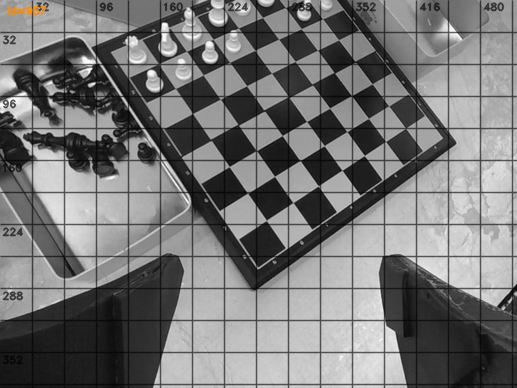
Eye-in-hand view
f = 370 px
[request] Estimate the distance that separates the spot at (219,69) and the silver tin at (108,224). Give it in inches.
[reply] 7.4 inches.
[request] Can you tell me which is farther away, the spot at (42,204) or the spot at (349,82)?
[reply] The spot at (349,82).
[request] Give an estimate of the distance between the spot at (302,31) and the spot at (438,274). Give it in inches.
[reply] 12.0 inches.
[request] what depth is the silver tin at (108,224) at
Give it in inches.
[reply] 13.7 inches.
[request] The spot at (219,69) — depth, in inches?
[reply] 15.3 inches.
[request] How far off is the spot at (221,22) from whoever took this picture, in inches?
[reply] 15.6 inches.
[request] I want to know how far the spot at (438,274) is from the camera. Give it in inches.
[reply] 14.5 inches.
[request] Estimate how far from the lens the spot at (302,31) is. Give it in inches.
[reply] 16.2 inches.
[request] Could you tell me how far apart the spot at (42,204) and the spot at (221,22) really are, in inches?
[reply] 9.8 inches.
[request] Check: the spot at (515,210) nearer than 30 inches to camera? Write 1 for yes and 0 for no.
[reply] 1
